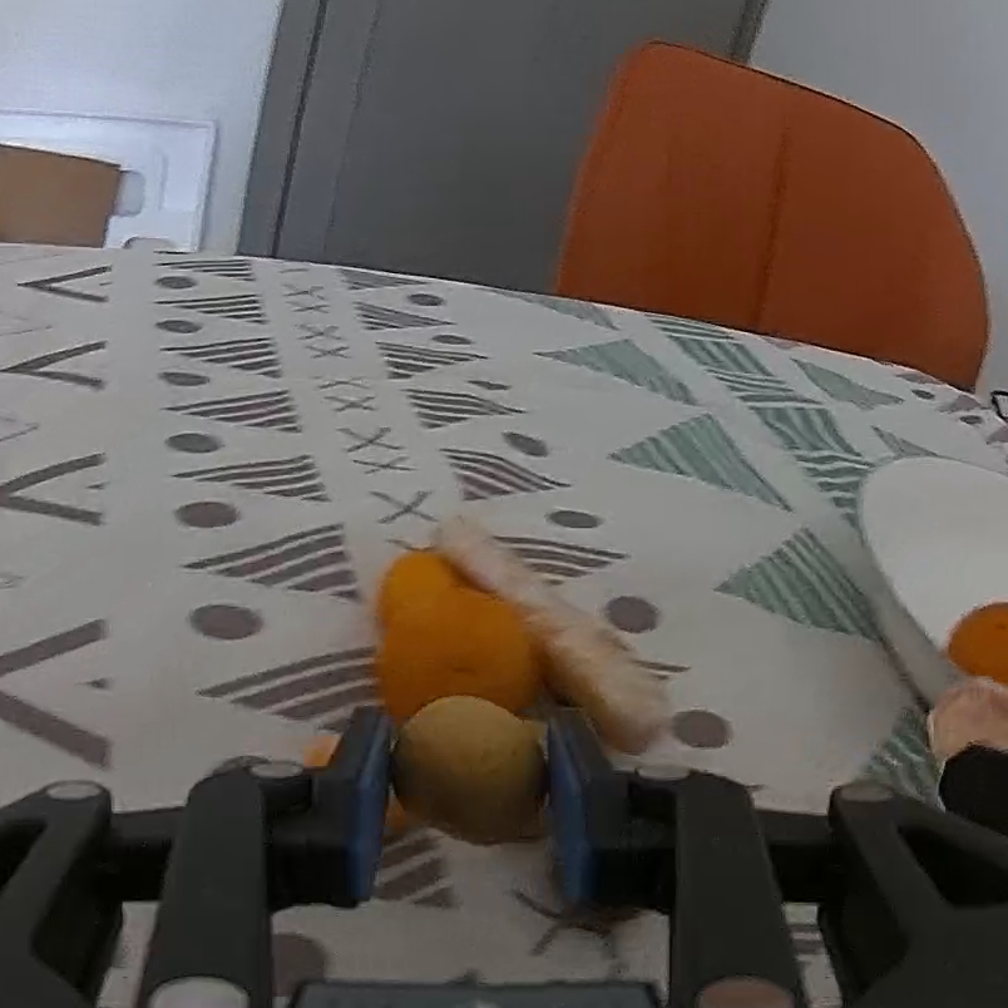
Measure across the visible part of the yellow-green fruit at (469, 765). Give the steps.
Physical size ≈ 2.2 cm
Edges: (469, 697), (469, 841)
Apparent size = 841 − 697 = 144 px
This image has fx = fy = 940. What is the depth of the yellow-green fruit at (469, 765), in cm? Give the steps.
Distance = focal length × physical size / apparent size = 940 × 2.2 / 144 = 14.4 cm
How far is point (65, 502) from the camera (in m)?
0.260
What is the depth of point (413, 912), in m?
0.184
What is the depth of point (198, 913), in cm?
7.1
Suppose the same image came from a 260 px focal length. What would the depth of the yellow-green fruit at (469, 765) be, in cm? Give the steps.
Distance = focal length × physical size / apparent size = 260 × 2.2 / 144 = 4.0 cm
